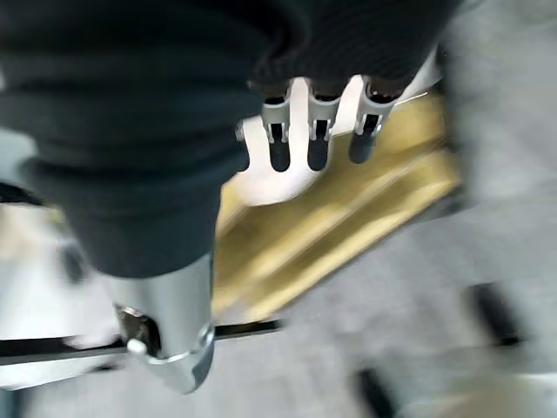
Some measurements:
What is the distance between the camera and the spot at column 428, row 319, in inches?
22.7 inches

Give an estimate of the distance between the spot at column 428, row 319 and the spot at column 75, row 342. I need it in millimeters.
631 millimeters

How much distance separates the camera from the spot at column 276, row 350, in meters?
0.773 meters

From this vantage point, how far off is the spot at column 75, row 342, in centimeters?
36.7 centimeters

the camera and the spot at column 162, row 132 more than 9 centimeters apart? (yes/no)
No

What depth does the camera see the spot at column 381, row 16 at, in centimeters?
5.5 centimeters

